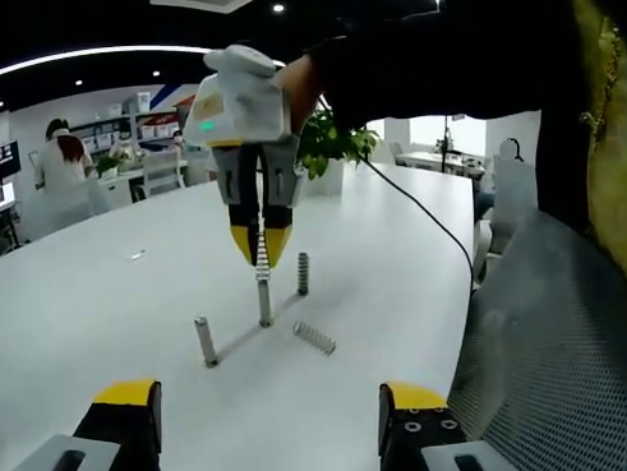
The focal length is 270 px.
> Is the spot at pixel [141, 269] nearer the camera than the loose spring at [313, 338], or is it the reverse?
loose spring at [313, 338]
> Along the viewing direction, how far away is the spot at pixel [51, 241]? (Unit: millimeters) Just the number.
586
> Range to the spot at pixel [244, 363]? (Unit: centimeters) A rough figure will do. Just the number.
25
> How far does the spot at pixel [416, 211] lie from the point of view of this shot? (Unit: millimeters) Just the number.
784
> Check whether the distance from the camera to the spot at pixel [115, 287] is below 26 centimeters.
No.
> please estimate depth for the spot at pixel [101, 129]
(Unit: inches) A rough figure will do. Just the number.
148
